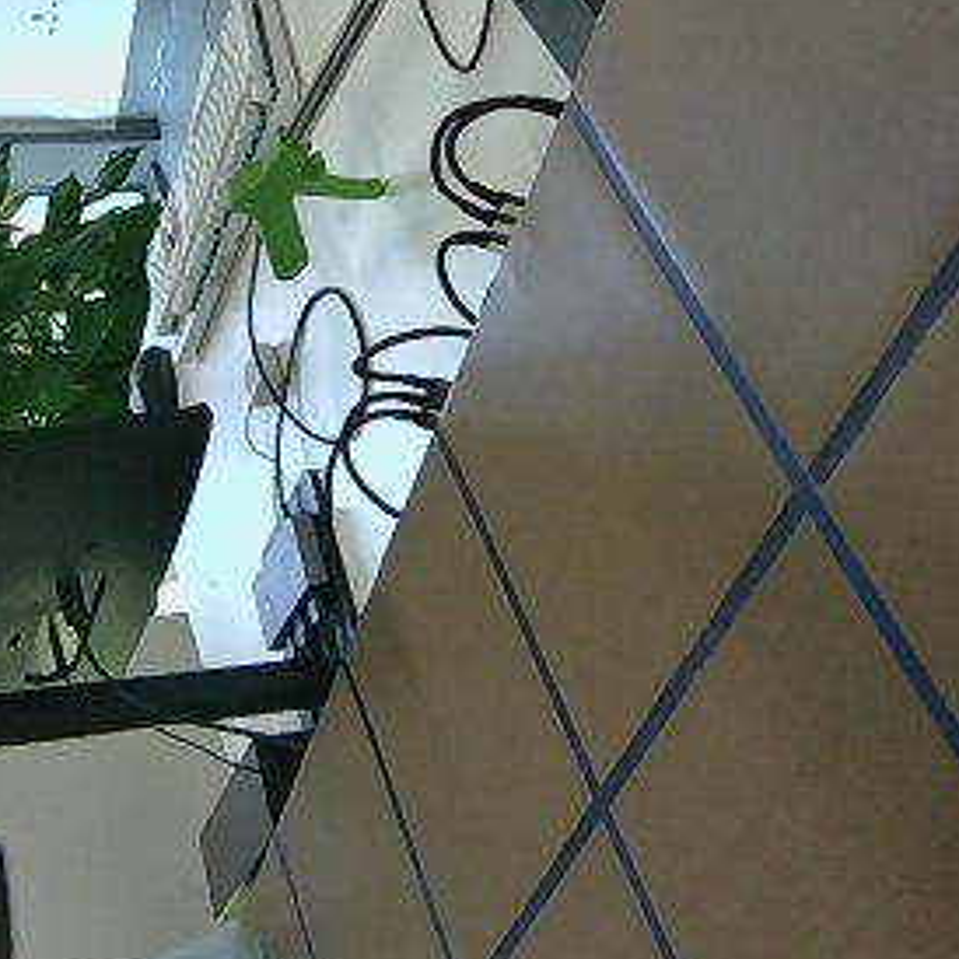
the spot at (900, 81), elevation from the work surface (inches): 0.0
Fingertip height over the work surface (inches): 12.5
